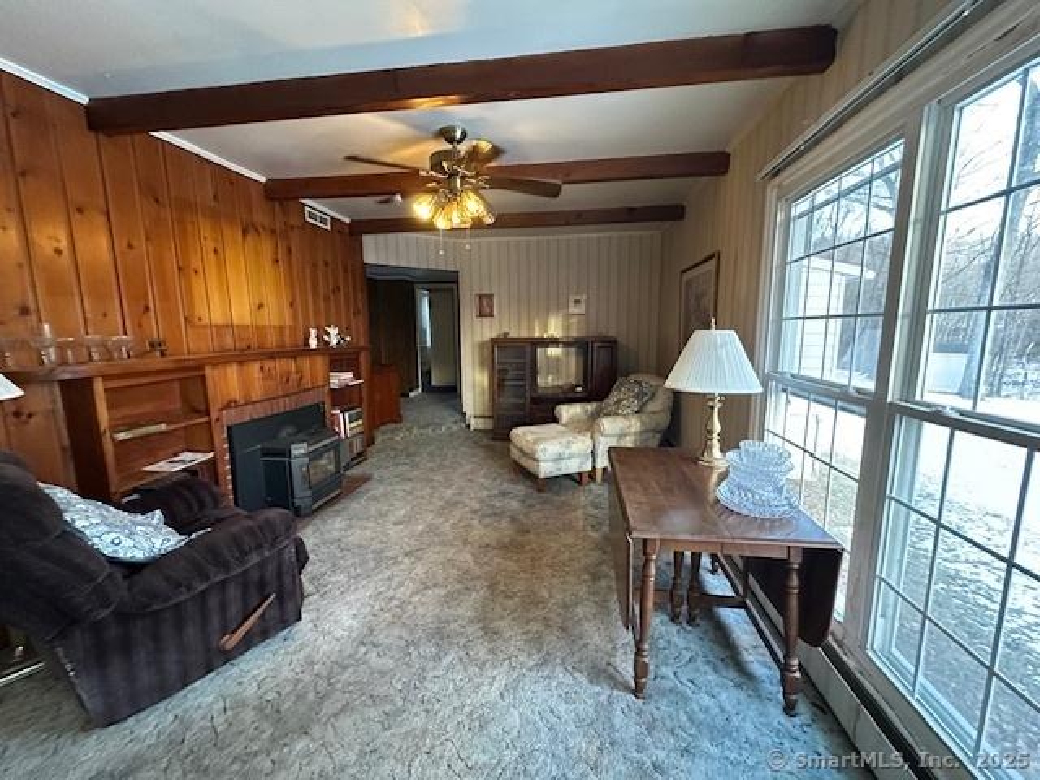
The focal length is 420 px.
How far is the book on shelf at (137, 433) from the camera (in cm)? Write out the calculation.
Endpoints: (113, 437), (167, 426)
Actual size ≈ 31.0 cm
Apparent size = √((167 - 113)² + (437 - 426)²) = 55 px
Distance = focal length × actual size / apparent size = 420 × 31.0 / 55 = 236.7 cm
